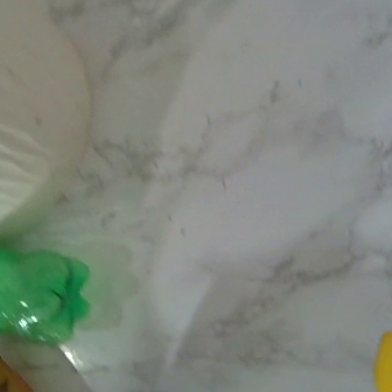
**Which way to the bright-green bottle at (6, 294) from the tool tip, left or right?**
Left.

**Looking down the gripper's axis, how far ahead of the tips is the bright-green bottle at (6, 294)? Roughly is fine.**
17 cm.

